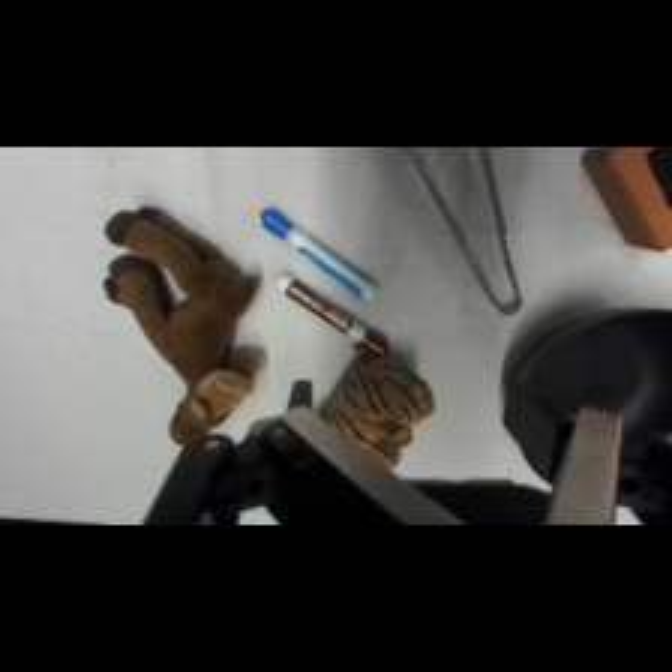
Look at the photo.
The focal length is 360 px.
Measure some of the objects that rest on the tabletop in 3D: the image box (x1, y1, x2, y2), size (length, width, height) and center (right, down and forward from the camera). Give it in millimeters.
brown plush toy: [324, 351, 435, 468]; [86, 85, 65]; [43, 66, 354] mm
brown plush toy: [105, 207, 264, 444]; [214, 137, 65]; [-136, -11, 345] mm

